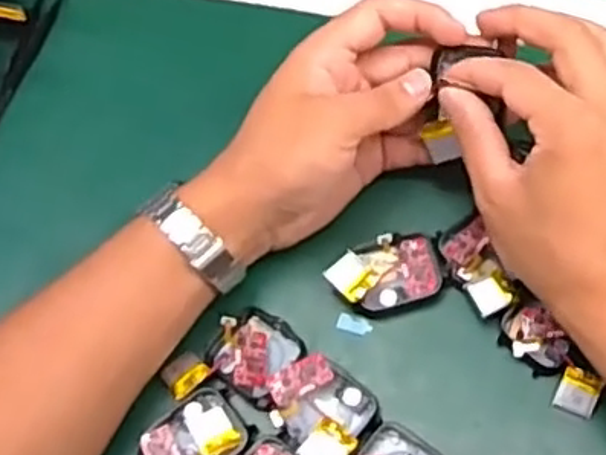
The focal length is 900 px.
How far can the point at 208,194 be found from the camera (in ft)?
1.343

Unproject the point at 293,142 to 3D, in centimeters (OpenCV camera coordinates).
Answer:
(-0.3, -3.7, 39.7)

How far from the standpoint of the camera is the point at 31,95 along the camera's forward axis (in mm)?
515

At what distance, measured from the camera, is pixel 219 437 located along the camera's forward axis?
0.413 metres

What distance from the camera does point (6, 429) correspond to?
37.7 centimetres

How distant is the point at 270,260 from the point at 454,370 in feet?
0.345

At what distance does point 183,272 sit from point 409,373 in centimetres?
11.6

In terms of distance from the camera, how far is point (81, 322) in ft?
1.282

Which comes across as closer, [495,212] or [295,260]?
[495,212]

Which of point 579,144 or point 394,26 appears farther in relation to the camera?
point 394,26

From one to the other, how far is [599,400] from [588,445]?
21mm

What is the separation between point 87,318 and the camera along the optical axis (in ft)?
1.285

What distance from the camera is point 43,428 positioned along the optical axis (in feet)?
1.253

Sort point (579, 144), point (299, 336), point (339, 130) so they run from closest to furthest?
point (579, 144) < point (339, 130) < point (299, 336)

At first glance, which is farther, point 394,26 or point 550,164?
point 394,26

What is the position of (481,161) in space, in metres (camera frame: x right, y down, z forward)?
(0.078, -0.029, 0.389)

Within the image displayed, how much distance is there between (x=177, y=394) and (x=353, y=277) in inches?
3.86

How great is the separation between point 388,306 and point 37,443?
6.50 inches

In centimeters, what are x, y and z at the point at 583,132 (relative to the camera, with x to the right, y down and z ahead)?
(11.3, -3.9, 35.2)

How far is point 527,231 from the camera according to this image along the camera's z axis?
0.371 metres

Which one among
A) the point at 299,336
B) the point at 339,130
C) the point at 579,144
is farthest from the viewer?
the point at 299,336

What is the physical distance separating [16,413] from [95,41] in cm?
22.9

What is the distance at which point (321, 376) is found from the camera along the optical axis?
417 mm
